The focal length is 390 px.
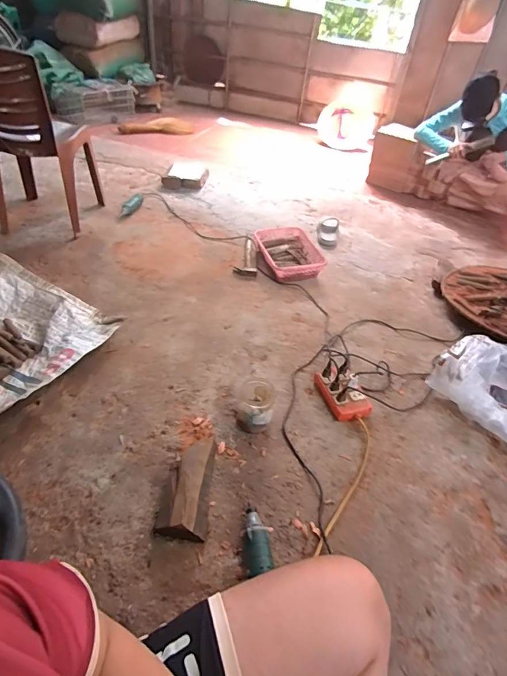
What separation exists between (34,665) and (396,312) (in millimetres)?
1415

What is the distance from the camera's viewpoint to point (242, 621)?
19.53 inches

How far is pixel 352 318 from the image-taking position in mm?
1396

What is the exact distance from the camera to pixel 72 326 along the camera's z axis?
1166 millimetres

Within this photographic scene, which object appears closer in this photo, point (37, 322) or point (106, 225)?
point (37, 322)

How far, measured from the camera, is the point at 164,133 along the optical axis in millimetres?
2570

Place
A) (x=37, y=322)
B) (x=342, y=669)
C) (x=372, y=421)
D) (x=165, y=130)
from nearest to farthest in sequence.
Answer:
1. (x=342, y=669)
2. (x=372, y=421)
3. (x=37, y=322)
4. (x=165, y=130)

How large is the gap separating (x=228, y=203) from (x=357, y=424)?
1322 mm

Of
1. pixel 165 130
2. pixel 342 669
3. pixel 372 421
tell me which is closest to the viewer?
pixel 342 669

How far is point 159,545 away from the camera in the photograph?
2.572 ft

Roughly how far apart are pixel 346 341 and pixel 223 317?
42.6cm

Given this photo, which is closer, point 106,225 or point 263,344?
point 263,344

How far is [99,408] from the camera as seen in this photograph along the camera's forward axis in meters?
1.001

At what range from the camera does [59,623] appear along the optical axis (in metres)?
0.280

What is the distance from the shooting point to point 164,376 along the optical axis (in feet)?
3.679

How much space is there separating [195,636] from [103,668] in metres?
0.151

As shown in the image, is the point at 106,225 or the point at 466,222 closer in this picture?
the point at 106,225

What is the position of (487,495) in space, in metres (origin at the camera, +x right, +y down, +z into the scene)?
(0.551, 0.371, 0.915)

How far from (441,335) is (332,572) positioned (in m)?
1.033

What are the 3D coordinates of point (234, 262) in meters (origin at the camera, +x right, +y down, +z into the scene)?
(-0.079, -0.308, 1.599)

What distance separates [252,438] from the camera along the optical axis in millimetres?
987

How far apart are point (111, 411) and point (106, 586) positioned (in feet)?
1.323

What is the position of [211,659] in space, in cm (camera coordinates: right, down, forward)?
(-5.0, 38.4, 46.5)
